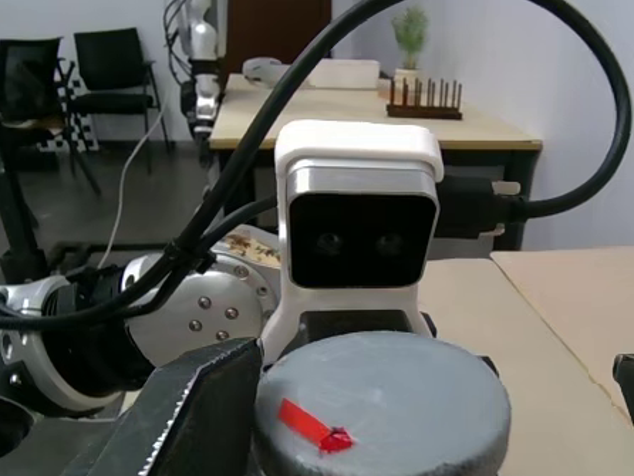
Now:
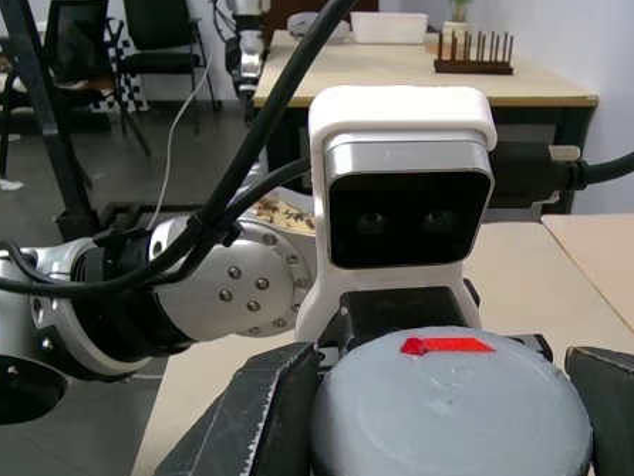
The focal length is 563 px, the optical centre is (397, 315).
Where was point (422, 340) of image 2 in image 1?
moved
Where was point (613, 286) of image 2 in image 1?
[560, 318]
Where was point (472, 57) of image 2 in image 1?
[423, 103]
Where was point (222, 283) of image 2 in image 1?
[192, 313]
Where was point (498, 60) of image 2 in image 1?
[447, 106]
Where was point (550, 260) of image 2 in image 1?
[501, 294]
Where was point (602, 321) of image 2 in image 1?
[550, 351]
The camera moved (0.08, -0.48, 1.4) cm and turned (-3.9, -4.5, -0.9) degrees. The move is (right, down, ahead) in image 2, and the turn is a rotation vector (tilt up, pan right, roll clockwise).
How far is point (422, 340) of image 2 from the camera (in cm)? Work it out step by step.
Match in image 1: it moved, so can't triangulate
Estimated depth ≈ 10.6 cm
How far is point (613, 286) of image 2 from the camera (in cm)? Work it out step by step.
Match in image 1: (560, 318)
Lens distortion: small
With the camera's turn undone = (560, 318) rotated by (3.9, 4.5, 0.9) degrees = (610, 282)
Parallax in y = 282 − 286 = -4 px, too small to triangulate
Estimated depth ≈ 56.2 cm
